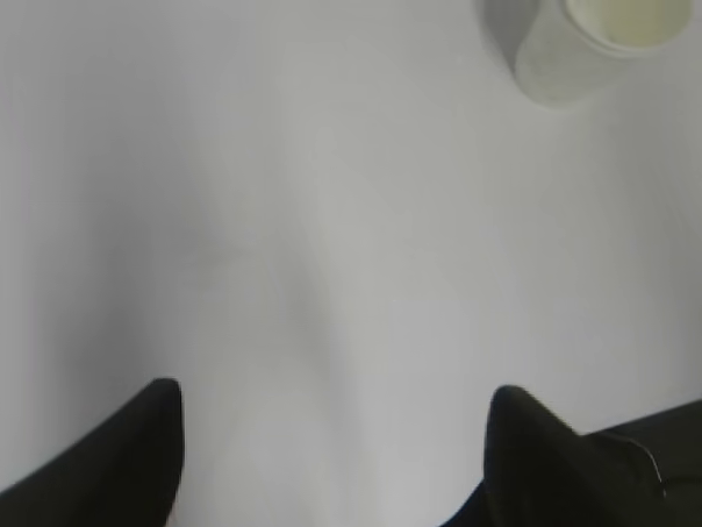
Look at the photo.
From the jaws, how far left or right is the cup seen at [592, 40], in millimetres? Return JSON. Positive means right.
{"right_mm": 128}
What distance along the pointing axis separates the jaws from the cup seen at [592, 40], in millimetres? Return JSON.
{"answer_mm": 210}
